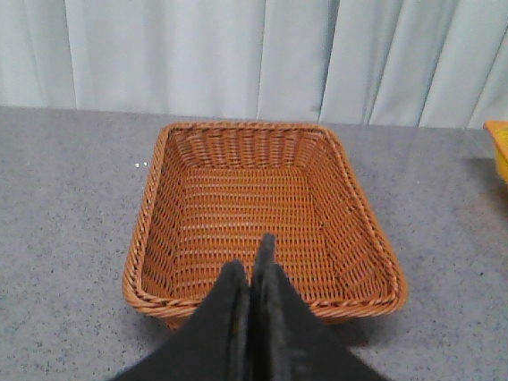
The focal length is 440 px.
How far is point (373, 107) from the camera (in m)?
0.799
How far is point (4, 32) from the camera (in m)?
0.698
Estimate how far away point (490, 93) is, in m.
0.795
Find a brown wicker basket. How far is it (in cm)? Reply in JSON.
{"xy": [229, 182], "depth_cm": 59.6}
